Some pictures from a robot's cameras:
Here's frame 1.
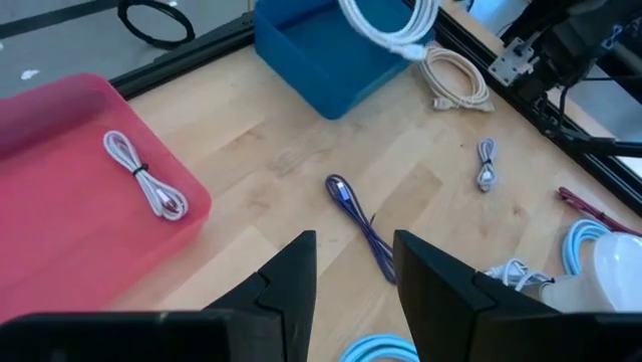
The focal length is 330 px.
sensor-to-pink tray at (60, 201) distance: 309 mm
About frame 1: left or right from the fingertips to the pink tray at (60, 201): left
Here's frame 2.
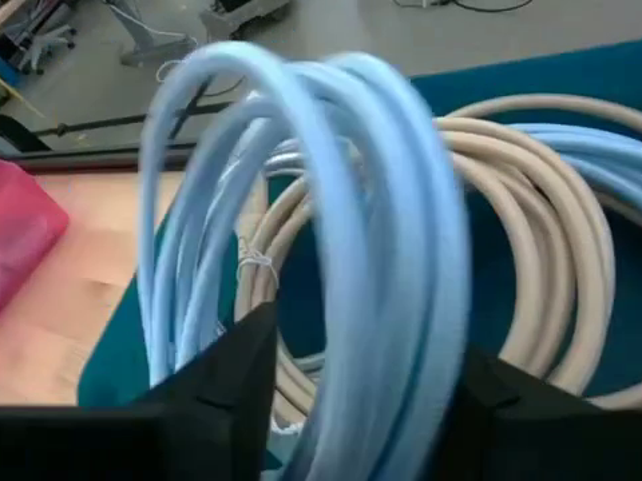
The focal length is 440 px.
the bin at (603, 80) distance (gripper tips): 155 mm
